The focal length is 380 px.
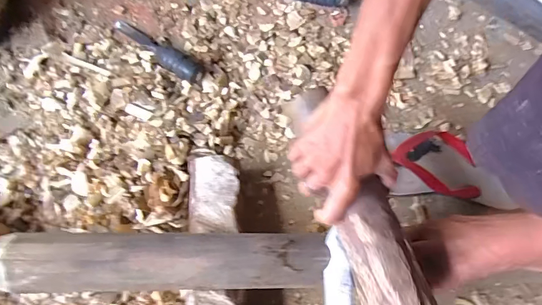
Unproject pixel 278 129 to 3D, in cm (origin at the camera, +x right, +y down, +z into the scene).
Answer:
(1.1, -3.5, 57.8)

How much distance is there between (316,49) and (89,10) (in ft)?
1.317

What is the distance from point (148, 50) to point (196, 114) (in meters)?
0.145

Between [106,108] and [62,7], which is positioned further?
[62,7]

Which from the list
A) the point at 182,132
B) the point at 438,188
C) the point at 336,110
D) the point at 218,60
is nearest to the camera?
the point at 336,110

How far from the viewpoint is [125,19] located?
2.171ft

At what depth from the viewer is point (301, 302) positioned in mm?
495

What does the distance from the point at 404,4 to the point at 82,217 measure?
18.42 inches

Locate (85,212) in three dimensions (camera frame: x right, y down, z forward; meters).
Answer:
(-0.253, 0.082, 0.523)

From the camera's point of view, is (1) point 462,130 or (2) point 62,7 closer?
(1) point 462,130

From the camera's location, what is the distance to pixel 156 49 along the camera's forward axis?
2.022ft

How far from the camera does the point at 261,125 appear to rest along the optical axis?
0.580 meters

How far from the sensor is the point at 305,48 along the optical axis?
2.037 ft

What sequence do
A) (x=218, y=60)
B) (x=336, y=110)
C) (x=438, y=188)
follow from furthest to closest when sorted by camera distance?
(x=218, y=60)
(x=438, y=188)
(x=336, y=110)

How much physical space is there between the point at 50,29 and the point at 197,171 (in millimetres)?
397

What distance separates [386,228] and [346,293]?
0.087 m

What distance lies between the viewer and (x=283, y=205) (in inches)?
21.37

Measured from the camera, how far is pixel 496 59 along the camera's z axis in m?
0.600

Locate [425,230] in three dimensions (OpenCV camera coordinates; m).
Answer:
(0.178, 0.090, 0.442)

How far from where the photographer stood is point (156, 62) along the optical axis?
61.9 cm

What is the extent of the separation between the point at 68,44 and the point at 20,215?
11.45 inches

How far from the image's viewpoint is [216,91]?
59.7 cm
